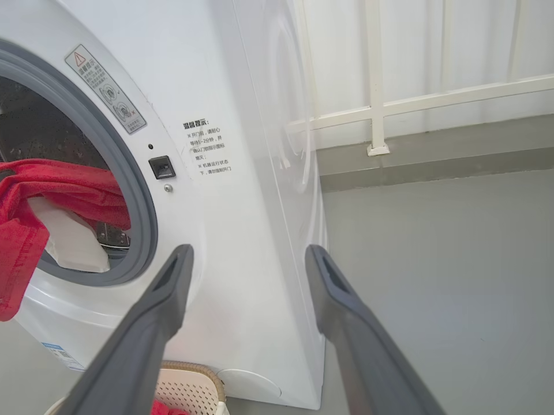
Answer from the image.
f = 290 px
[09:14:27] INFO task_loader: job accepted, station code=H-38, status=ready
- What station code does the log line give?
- The station code in the log is H-38.
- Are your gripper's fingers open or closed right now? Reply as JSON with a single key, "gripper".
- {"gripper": "open"}
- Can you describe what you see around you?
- I'm facing a white front-loading washing machine, with red and white fabric hanging out of its round opening. Below it is a light-coloured basket with something red inside. To the right are a smooth grey floor, a low ledge and a pale railing.
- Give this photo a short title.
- Red laundry in a front-loading washer
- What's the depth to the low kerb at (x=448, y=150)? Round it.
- 0.94 meters
